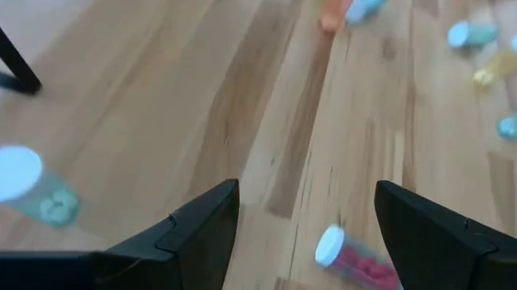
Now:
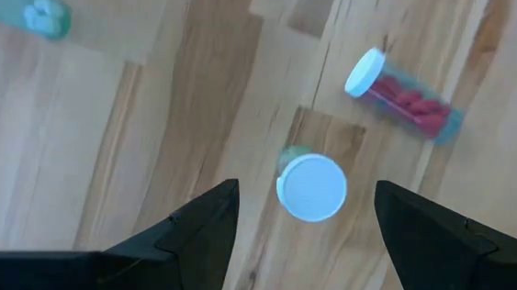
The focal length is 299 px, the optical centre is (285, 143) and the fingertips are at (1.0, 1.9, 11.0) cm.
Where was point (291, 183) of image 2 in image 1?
out of view
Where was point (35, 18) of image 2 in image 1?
[50, 209]
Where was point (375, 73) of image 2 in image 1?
[339, 244]
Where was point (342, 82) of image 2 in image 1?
[312, 253]
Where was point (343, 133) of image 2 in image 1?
out of view
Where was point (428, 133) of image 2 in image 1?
out of view
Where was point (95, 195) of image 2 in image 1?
out of view
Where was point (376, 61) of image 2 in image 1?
[338, 234]
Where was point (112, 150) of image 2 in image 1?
out of view
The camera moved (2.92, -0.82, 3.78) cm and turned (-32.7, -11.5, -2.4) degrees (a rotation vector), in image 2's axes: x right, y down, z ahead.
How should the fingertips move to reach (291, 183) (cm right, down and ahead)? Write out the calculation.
Same point in image 1: out of view, so can't triangulate
Depth by eye ≈ 13.8 cm
Right of the camera = (x − centre x) × depth / focal length = (291 − 285) × 13.8 / 299 = 0.3 cm
Down from the camera = (y − centre y) × depth / focal length = (183 − 143) × 13.8 / 299 = 1.8 cm
From the fingertips = (right, down, depth) − fingertips = (0.3, 1.8, 13.8) − (1.0, 1.9, 11.0) = (-0.7, -0.1, 2.8) cm
Between the fingers? no
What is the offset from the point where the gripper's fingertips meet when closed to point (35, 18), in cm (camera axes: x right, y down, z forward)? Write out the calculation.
Same point in image 1: (50, 209)
Lens distortion: small
Corrected for the turn = (50, 209) rotated by (32.7, 11.5, 2.4) degrees = (128, 26)
Shift in x = 128 − 35 = 93 px
Pixels from centre = 128 − 285 = -157 px
Depth = (focal length × move right − pixels from centre × move ahead) / shift = (299 × 2.92 − (-157) × 3.78) / 93 = (873.08 − (-593.46)) / 93 = 1466.54 / 93 = 15.8 cm
Right of the camera ≈ -13.4 cm
Down from the camera ≈ -6.7 cm
From the fingertips = (right, down, depth) − fingertips = (-13.4, -6.7, 15.8) − (1.0, 1.9, 11.0) = (-14.4, -8.6, 4.8) cm
Between the fingers? no
